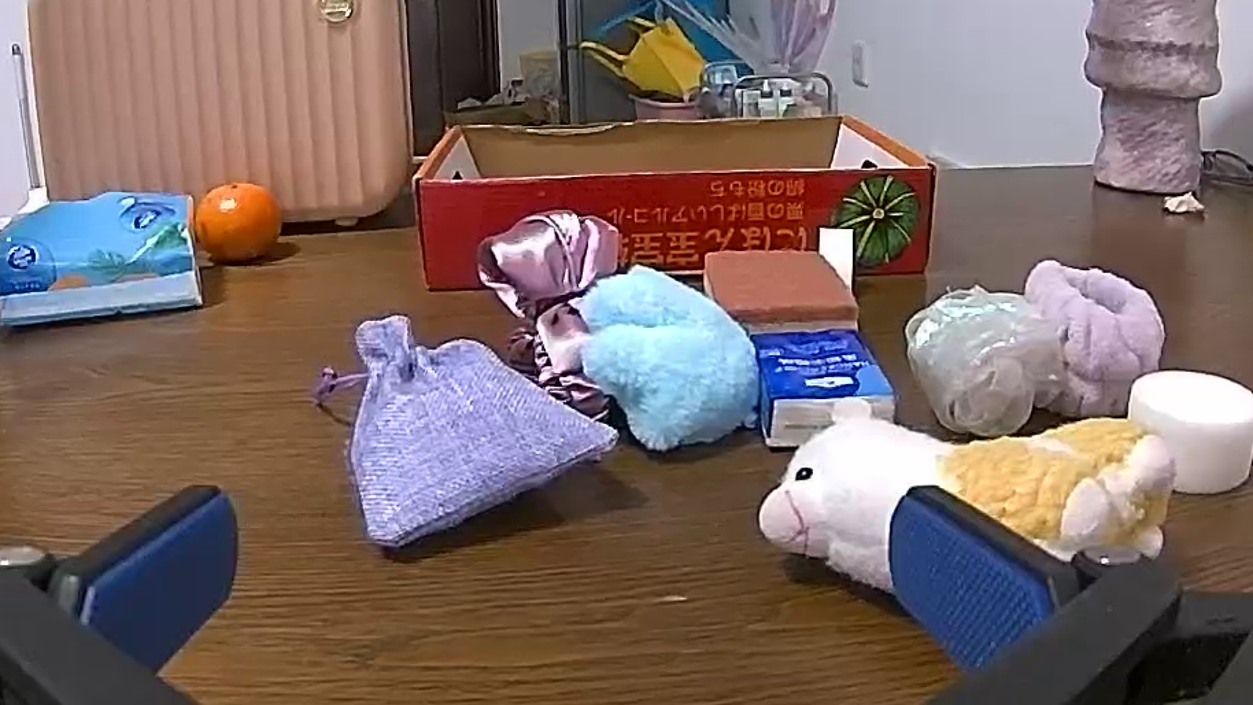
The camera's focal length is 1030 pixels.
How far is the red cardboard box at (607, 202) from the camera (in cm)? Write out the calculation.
Real size: about 32.2 cm
Endpoints: (419, 209), (934, 192)
Apparent size = sqrt((934 - 419)^2 + (209 - 192)^2) = 515 px
Depth = focal length * real size / apparent size = 1030 * 32.2 / 515 = 64.4 cm
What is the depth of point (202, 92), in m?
0.749
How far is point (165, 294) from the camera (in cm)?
60.4
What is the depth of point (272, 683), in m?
0.275
